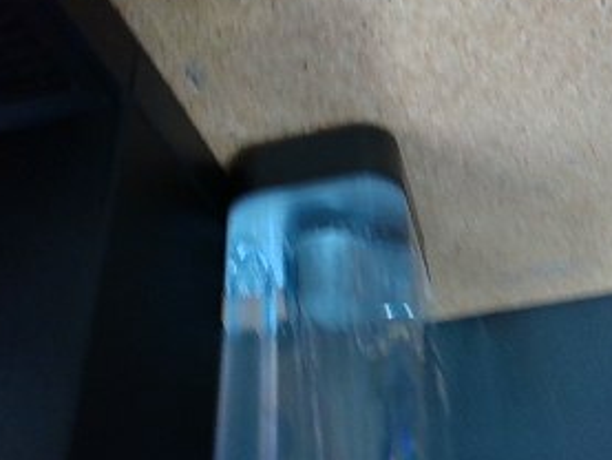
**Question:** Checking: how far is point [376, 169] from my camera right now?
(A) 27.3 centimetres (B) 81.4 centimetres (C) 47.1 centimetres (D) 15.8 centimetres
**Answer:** A

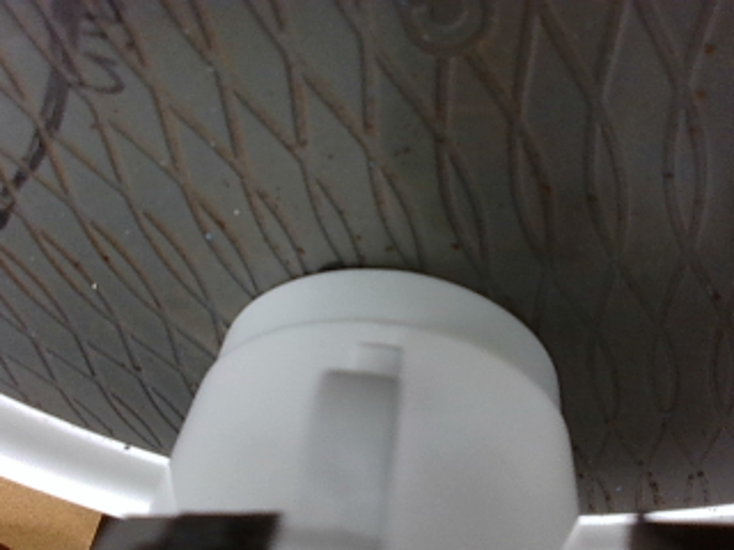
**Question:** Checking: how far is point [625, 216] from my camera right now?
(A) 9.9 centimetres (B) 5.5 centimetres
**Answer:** A

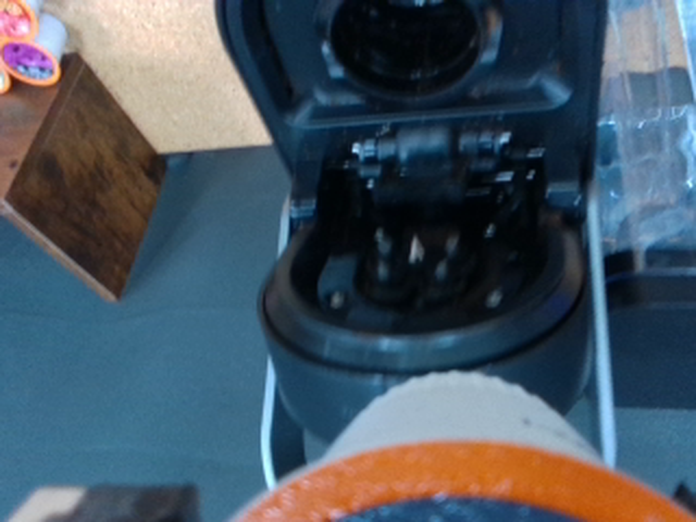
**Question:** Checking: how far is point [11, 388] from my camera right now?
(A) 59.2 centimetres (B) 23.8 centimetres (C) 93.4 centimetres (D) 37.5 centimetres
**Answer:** A

